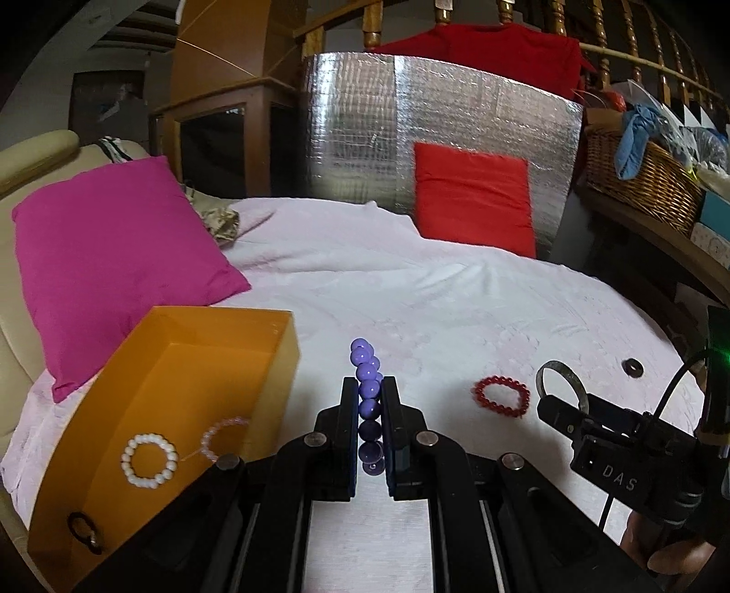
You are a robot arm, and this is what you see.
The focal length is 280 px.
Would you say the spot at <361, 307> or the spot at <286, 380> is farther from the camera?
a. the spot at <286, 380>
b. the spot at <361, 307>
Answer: b. the spot at <361, 307>
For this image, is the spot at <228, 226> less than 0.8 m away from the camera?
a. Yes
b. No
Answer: a. Yes
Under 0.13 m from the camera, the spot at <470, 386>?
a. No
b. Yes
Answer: a. No
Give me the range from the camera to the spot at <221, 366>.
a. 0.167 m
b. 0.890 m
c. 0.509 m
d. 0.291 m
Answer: d. 0.291 m
